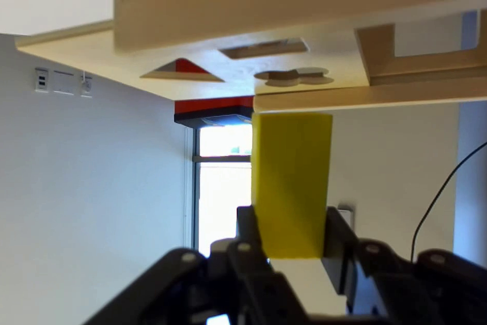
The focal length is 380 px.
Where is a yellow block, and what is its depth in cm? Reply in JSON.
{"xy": [292, 179], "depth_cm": 15.7}
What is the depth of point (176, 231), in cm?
269.6
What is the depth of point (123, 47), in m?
0.13
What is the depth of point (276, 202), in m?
0.16
